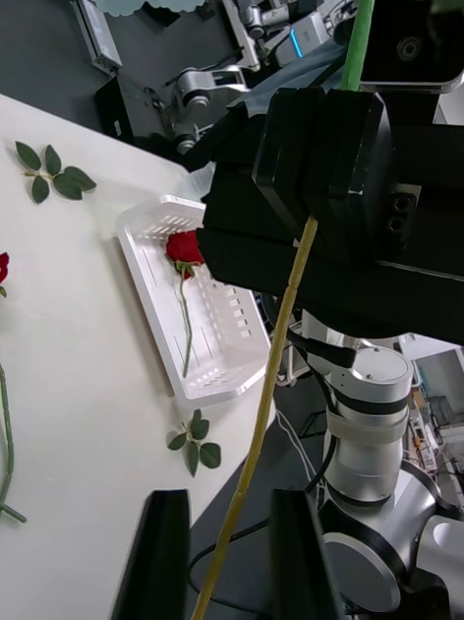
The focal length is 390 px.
<question>Using depth, how far is the red rose @ (183, 249) from the surface at (66, 319) in cm? No need to be exact. Return JSON.</question>
<answer>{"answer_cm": 31}</answer>
<question>Where along the depth axis is the red rose @ (183, 249), counting from the camera in cm? No need to be exact. Return JSON.</question>
<answer>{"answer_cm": 78}</answer>
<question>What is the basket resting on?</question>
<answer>The table</answer>
<question>Would you say the surface at (355, 447) or the surface at (212, 60) is farther from the camera? Return JSON.</question>
<answer>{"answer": "surface at (212, 60)"}</answer>
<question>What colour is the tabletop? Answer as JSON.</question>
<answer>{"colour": "white"}</answer>
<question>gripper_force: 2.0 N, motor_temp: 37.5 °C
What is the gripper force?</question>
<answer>2.0 N</answer>
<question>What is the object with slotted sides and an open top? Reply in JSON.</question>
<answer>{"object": "basket"}</answer>
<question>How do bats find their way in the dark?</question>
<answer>Many bats use echolocation, listening for echoes of their own calls.</answer>
